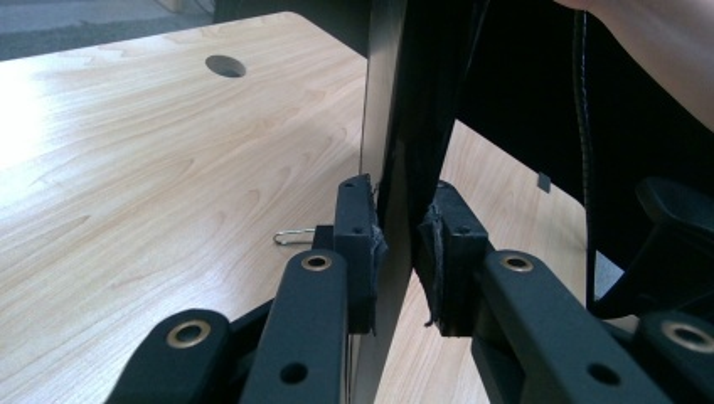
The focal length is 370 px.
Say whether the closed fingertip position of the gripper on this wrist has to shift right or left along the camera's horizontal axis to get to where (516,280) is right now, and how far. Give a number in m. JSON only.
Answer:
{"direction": "right", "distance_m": 0.020}

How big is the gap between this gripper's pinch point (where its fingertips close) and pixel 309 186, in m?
0.265

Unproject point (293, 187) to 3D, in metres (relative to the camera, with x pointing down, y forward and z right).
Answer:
(-0.014, 0.361, -0.062)

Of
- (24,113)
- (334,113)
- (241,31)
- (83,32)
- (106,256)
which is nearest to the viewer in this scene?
(106,256)

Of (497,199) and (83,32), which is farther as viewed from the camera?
(83,32)

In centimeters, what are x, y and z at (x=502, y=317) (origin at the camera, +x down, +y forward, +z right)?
(2.1, 6.6, 2.6)

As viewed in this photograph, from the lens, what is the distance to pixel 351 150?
43.6 cm

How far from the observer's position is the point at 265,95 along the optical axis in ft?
1.459

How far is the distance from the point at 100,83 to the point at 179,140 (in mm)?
102

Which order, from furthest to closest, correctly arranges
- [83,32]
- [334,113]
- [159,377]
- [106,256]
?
[83,32]
[334,113]
[106,256]
[159,377]

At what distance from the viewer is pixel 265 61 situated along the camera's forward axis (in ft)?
1.632

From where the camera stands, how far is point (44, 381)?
0.643 feet

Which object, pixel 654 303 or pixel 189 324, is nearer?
pixel 189 324

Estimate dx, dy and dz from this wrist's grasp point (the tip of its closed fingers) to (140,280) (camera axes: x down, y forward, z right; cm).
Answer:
(5.1, 13.7, -15.7)

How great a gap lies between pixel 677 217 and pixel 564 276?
0.130 m

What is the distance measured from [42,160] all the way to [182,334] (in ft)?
1.013

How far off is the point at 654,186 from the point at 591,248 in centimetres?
10.1

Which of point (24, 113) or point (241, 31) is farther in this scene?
point (241, 31)

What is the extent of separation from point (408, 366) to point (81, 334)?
0.219 meters

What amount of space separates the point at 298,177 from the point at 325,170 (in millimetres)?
35

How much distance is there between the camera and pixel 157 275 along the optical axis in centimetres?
25.5

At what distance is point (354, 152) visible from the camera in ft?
1.430

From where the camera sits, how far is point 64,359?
20.5 cm

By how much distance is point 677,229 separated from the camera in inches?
15.82

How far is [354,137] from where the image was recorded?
45.7 centimetres

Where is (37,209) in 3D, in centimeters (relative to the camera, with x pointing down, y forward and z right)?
(0.5, 25.3, -22.3)

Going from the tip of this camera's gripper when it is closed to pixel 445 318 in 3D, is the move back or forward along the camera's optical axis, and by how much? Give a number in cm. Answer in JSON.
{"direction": "back", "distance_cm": 2.7}
